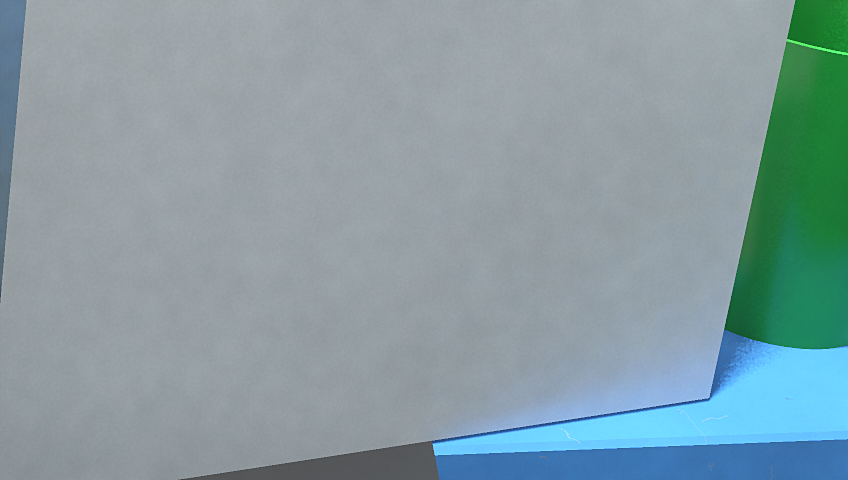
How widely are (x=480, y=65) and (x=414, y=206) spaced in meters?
0.042

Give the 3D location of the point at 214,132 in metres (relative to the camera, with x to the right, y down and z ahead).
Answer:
(-0.053, -0.027, 0.545)

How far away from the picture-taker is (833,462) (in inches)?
26.81

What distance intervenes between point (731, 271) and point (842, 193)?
0.065 meters

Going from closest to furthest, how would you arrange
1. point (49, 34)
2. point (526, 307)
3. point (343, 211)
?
point (49, 34) → point (343, 211) → point (526, 307)

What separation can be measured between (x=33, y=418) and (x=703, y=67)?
22.0cm

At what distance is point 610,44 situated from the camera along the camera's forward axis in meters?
0.606

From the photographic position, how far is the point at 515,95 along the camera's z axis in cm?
59.4

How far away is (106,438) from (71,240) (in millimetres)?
59

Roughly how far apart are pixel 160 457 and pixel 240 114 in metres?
0.097

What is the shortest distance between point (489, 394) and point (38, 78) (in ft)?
0.601

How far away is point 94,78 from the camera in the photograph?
20.49 inches

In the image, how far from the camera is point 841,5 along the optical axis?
76.9 cm

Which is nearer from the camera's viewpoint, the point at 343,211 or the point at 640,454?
the point at 343,211

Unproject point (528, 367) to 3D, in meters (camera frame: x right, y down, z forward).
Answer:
(0.031, 0.038, 0.637)

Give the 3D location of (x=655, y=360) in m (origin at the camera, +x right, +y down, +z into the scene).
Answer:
(0.071, 0.037, 0.665)

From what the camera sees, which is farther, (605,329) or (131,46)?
(605,329)

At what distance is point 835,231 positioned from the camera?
71.8 cm

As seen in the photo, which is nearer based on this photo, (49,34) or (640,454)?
(49,34)

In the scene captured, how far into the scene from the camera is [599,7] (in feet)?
1.965

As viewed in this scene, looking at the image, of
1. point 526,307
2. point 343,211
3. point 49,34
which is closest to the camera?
point 49,34

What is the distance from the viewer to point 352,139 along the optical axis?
57.0 cm

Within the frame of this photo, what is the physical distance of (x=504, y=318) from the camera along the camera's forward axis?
2.047ft
